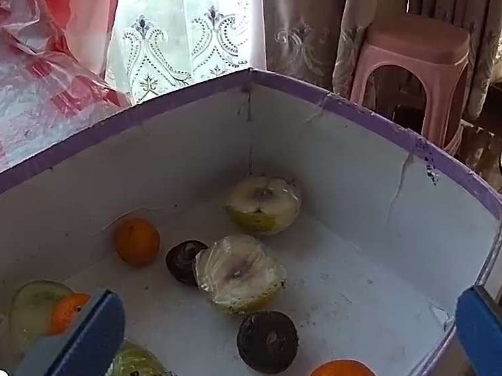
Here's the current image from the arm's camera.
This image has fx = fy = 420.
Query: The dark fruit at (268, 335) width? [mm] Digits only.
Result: 40
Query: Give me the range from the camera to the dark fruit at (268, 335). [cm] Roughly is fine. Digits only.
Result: 25
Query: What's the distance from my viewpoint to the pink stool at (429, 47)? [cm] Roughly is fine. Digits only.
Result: 100
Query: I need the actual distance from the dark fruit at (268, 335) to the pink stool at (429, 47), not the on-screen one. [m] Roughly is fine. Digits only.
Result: 0.95
